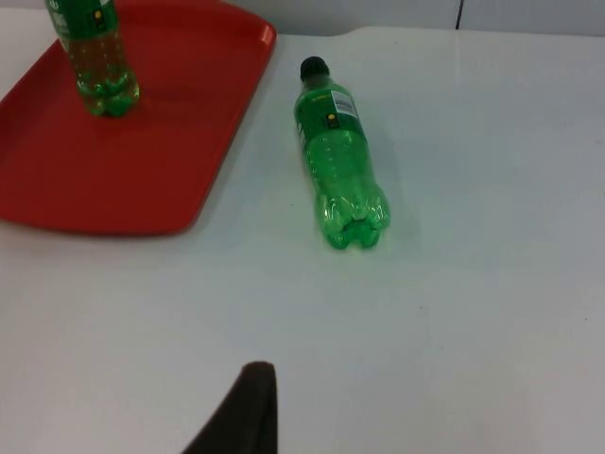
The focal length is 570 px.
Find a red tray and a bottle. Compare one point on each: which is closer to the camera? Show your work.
Red tray: at (135, 174), depth ≈ 55.8 cm
Bottle: at (352, 205), depth ≈ 46.6 cm
Comparison: 46.6 < 55.8
Closer: bottle
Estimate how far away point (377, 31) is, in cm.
71.2
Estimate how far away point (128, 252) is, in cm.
50.0
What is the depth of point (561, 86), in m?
0.63
